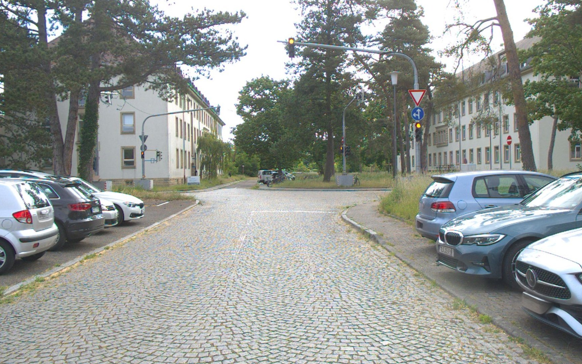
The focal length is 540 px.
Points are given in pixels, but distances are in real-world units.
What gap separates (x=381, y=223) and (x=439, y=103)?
47.8 ft

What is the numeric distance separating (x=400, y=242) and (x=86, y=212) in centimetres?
676

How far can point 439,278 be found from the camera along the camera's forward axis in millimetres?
7930

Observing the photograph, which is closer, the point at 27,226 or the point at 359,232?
the point at 27,226

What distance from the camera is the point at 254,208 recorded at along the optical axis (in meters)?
23.3

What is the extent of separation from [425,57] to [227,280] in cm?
4249

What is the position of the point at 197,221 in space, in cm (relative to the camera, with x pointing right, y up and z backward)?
(-312, -125, -1815)

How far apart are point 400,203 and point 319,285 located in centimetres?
963

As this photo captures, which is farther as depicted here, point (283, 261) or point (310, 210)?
point (310, 210)

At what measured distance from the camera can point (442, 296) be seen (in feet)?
23.1

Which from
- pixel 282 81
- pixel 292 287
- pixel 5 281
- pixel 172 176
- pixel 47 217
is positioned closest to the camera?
pixel 292 287

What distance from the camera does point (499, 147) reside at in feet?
227

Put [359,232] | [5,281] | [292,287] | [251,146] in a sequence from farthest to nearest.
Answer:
[251,146]
[359,232]
[5,281]
[292,287]

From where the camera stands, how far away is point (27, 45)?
26428 mm

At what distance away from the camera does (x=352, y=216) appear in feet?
58.7

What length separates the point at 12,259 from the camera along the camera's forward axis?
28.7ft

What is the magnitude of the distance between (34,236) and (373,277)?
5.44 m

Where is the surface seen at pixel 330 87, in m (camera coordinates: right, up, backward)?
(3.74, 8.53, -50.90)

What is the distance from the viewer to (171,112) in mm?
58979

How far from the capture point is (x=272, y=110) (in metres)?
64.3

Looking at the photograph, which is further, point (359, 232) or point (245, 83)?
point (245, 83)

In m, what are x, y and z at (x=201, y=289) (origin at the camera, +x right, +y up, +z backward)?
(-1.19, -1.37, -7.29)

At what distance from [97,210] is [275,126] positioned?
52.8 meters
